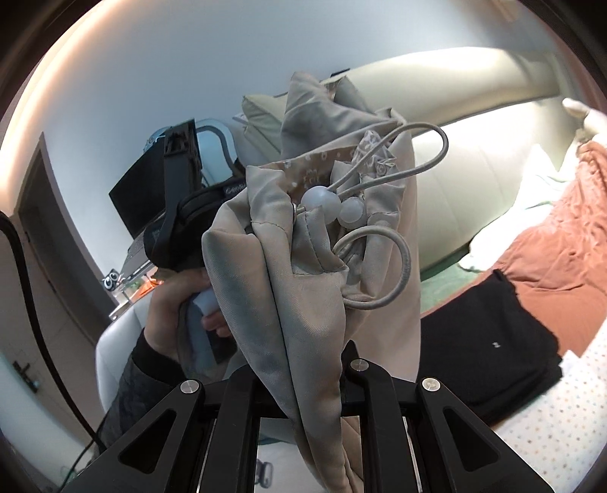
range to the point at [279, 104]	456 mm
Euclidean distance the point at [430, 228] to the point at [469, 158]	264 mm
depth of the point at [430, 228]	572 mm
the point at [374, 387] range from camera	67 mm
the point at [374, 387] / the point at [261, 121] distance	566 mm
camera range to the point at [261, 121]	479 mm
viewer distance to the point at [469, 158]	520 mm
